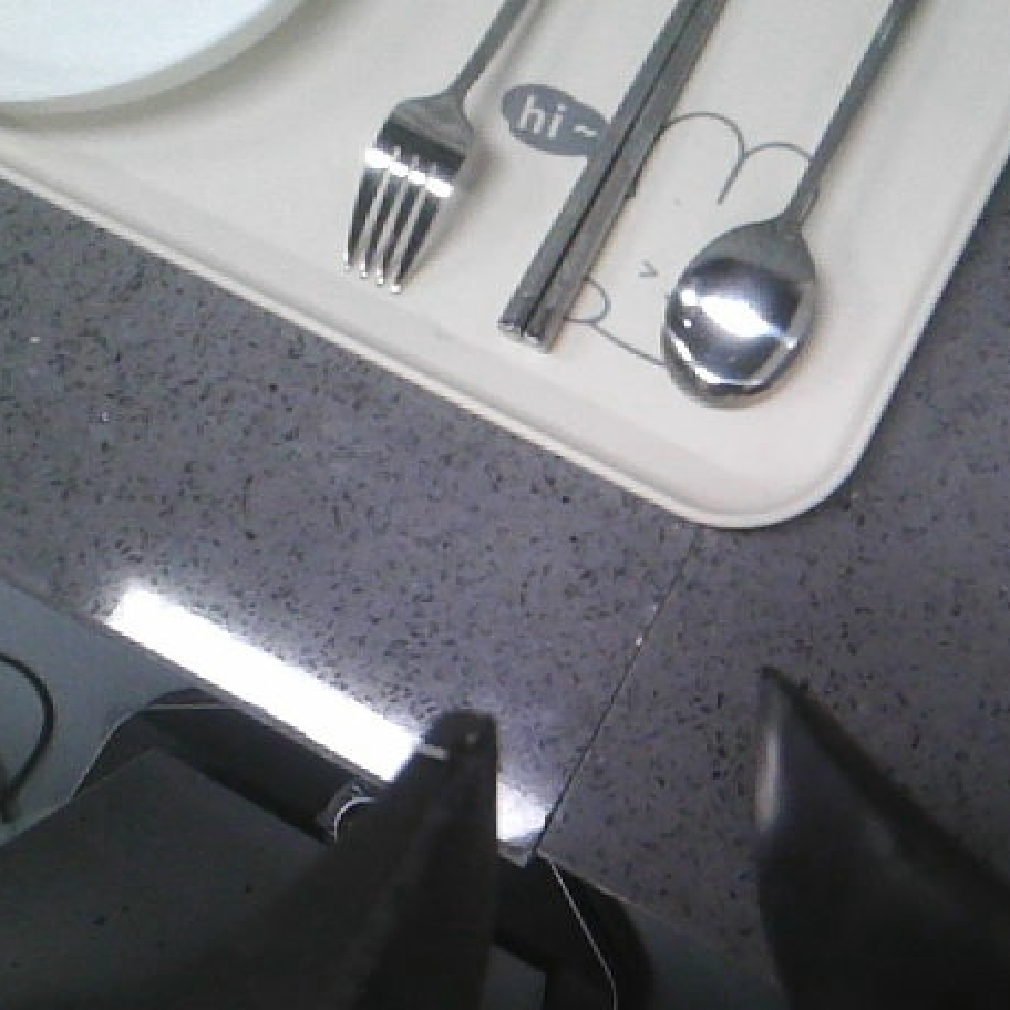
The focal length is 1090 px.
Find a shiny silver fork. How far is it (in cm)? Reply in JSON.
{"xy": [413, 160], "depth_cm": 28.4}
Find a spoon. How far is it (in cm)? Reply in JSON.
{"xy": [738, 324], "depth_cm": 27.7}
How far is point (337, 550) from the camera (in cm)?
28.0
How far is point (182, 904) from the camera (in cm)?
75.6
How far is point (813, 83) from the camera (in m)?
0.300
